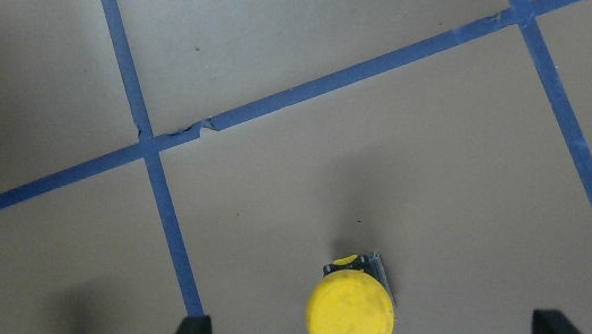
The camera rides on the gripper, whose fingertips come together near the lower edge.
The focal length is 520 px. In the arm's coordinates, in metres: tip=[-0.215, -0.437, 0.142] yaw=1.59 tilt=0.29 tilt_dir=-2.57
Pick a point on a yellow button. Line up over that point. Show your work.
Yellow button: pixel (348, 314)
Going straight down, the gripper lands at: (383, 295)
Offset right in the picture ~ -0.015 m
Offset up in the picture ~ -0.008 m
Picture right, in the arm's axes = (cos(yaw), sin(yaw)) = (cos(1.59), sin(1.59)) = (-0.019, 1.000)
Picture up, in the arm's axes = (-sin(yaw), cos(yaw)) = (-1.000, -0.019)
Move = offset right * picture right + offset up * picture up = -0.015 * (-0.019, 1.000) + (-0.008) * (-1.000, -0.019) = (0.008, -0.015) m
Goal = tip + move = (-0.215, -0.437) + (0.008, -0.015) = (-0.207, -0.452) m
Distance to move = sqrt(0.008**2 + (-0.015)**2) = 0.017 m
Lined up already (within 0.02 m)? 0.017 < 0.02, so yes
